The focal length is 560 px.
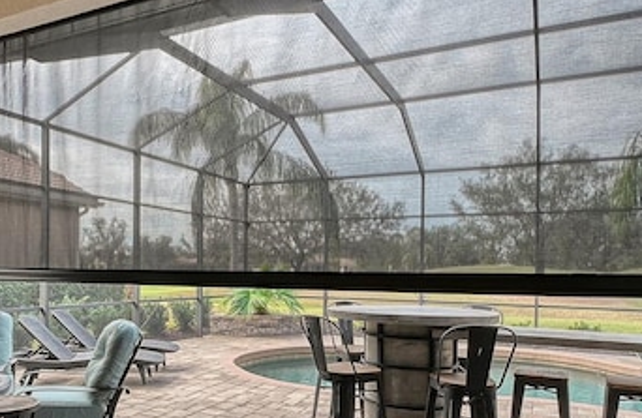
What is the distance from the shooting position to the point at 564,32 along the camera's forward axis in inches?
112

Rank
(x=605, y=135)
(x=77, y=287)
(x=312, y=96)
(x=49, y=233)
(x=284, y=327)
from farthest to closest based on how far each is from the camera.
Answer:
(x=284, y=327), (x=77, y=287), (x=49, y=233), (x=312, y=96), (x=605, y=135)

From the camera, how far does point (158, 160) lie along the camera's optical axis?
359 cm

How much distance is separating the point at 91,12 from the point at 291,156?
6.63 ft

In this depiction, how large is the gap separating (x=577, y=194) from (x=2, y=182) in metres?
3.84

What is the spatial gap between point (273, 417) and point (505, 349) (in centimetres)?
473

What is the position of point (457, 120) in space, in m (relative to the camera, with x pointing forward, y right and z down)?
(2.96, 0.64, -0.42)

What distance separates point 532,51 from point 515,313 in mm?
7096

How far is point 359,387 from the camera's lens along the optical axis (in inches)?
163

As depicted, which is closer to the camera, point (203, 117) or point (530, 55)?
point (530, 55)

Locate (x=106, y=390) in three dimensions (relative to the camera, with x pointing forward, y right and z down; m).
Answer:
(3.61, -1.51, 1.27)

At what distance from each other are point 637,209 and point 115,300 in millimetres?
7977

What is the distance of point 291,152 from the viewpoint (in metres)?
3.25

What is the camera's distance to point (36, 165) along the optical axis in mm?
3956

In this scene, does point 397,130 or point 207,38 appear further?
point 207,38

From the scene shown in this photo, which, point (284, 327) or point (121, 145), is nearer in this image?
point (121, 145)

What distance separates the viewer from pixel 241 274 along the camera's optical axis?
132 inches

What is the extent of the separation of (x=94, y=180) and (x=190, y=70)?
1.03 meters

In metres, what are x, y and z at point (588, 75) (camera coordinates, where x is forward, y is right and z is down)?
(2.77, 1.15, -0.57)

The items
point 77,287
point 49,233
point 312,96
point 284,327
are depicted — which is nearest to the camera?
point 312,96

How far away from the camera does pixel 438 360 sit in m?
3.67

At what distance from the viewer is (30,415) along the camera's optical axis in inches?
121

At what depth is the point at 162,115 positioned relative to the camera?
143 inches
